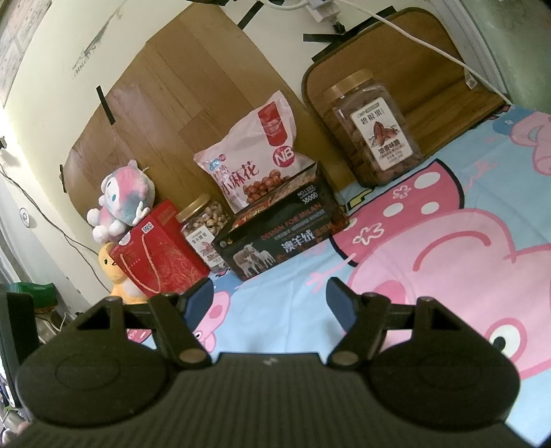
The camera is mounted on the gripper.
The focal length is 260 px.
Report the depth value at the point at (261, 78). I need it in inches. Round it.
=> 18 inches
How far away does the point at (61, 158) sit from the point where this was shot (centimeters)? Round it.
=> 62 centimeters
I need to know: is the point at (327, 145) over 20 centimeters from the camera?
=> yes
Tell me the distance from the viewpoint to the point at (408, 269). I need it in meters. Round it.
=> 0.20 meters
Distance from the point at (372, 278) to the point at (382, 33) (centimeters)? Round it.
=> 46 centimeters
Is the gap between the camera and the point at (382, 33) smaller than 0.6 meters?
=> yes
